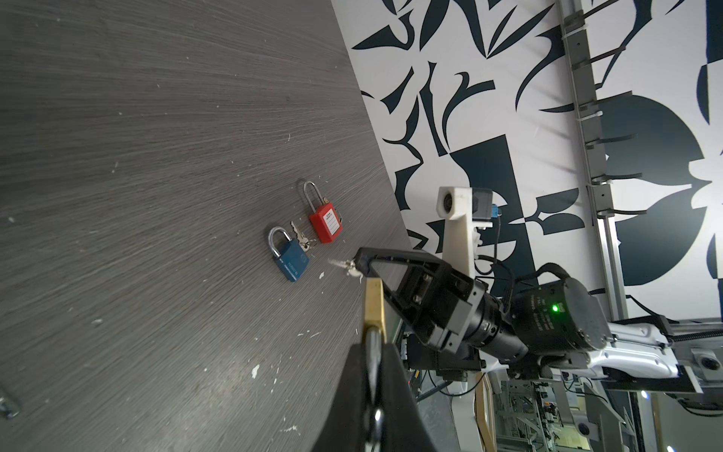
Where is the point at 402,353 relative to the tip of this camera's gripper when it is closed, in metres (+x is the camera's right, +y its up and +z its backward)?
(0.064, -0.199, -0.399)

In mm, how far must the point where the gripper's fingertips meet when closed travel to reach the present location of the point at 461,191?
189

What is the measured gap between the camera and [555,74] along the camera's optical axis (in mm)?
538

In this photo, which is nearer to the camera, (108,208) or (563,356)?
(108,208)

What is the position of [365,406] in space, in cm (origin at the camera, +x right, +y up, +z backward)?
(-0.1, -4.8, -6.8)

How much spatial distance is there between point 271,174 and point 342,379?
11.36 inches

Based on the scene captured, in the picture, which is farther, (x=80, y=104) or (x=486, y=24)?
(x=486, y=24)

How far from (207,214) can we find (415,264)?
0.20 meters

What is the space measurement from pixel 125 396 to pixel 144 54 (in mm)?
252

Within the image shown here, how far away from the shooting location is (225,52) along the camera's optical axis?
29.7 centimetres

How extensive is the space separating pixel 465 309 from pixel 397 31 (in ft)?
2.10

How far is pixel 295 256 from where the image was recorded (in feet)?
1.01

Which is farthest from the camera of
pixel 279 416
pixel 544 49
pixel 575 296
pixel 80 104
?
pixel 544 49

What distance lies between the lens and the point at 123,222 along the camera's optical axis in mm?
185

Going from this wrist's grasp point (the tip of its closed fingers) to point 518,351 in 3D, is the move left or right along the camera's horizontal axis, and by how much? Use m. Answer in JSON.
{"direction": "right", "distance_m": 0.155}

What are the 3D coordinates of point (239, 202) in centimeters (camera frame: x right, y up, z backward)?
(-14.1, 1.4, -27.3)

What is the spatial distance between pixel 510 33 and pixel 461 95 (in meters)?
0.14

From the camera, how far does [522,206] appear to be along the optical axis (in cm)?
64.6

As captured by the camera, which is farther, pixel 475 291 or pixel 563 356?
pixel 563 356

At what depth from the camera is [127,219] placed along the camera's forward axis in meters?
0.19

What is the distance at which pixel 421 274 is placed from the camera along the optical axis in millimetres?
241

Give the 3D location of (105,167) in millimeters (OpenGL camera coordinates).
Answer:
(-193, 33, -183)

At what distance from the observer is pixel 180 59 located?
0.25 meters

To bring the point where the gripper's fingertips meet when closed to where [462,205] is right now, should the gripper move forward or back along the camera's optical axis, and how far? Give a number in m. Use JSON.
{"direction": "forward", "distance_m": 0.149}

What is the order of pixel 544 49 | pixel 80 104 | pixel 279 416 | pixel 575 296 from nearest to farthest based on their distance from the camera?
pixel 80 104 < pixel 575 296 < pixel 279 416 < pixel 544 49

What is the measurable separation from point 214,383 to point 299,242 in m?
0.16

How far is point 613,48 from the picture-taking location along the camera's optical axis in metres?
0.49
